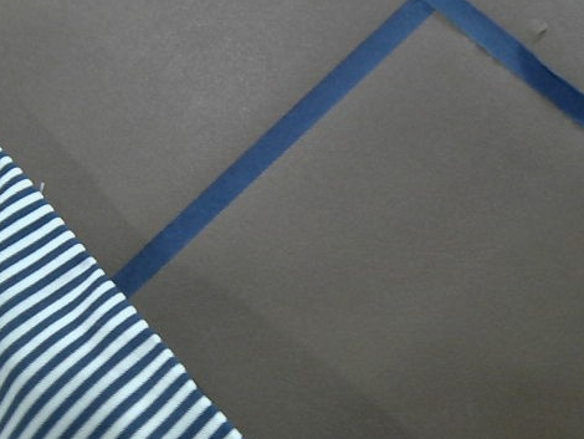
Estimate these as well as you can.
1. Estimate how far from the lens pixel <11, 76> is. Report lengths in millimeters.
about 227 mm
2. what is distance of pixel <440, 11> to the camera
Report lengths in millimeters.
about 207 mm
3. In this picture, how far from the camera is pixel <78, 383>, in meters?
about 0.163 m
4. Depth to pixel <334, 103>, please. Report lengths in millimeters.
about 203 mm
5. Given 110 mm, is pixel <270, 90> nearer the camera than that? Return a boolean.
false
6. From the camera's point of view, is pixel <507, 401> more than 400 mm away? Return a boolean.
false
